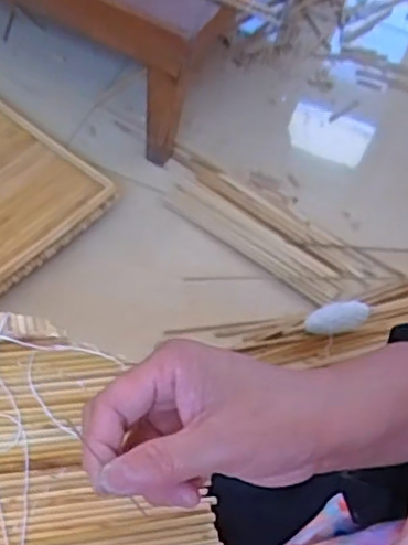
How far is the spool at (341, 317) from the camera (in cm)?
89.8
